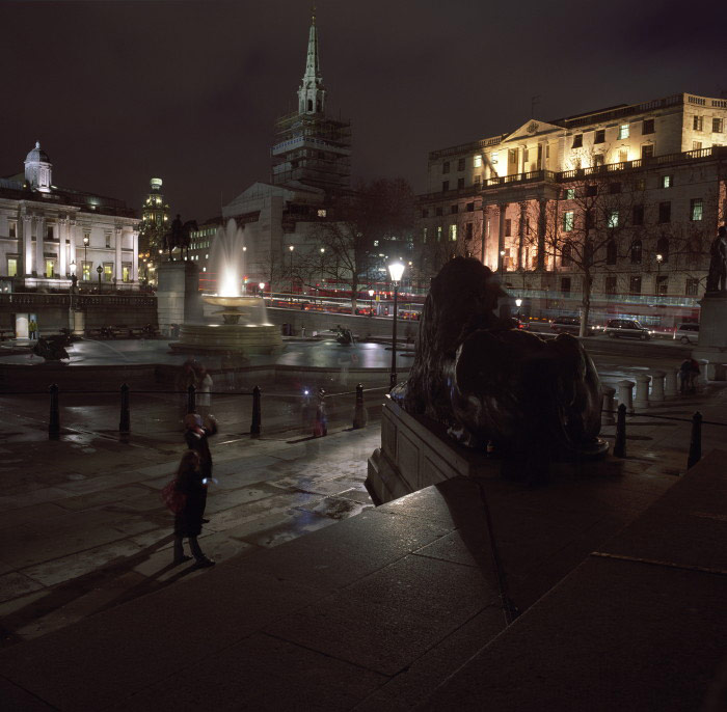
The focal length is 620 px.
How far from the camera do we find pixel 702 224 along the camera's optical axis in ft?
180

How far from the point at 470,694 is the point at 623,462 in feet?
17.9

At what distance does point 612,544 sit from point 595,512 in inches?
69.4

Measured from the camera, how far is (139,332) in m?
40.7

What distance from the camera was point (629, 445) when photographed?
9781 mm

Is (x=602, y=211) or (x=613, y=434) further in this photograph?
(x=602, y=211)

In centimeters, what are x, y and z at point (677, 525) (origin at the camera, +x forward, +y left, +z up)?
(424, -216, -117)

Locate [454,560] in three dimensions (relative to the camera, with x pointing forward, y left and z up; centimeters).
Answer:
(438, -64, -146)

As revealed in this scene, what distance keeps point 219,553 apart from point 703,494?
4849 millimetres

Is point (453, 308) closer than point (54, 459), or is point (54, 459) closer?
point (453, 308)

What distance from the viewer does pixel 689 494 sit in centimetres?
515

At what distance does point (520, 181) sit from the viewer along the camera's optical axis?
224 ft

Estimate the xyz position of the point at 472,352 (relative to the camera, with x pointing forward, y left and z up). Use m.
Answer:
(6.63, -1.17, 0.04)

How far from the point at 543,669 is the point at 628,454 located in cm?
723

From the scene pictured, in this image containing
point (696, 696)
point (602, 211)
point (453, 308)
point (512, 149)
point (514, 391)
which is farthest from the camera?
point (512, 149)

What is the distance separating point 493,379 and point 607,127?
7031cm

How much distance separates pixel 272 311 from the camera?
49938 millimetres

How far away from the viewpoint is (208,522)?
24.6 feet

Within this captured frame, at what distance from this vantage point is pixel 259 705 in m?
2.65

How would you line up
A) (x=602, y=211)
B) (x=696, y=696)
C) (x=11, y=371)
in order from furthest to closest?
1. (x=602, y=211)
2. (x=11, y=371)
3. (x=696, y=696)

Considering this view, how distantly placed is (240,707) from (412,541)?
7.59 ft

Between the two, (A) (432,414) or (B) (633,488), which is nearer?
(B) (633,488)

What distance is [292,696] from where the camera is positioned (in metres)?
2.74
